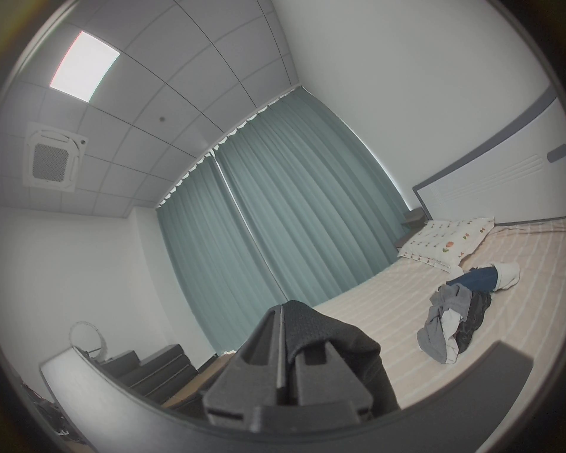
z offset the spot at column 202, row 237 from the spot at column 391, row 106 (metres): 1.29
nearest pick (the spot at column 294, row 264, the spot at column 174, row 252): spot at column 294, row 264
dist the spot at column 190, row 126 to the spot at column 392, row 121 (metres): 2.23
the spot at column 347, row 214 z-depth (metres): 1.57
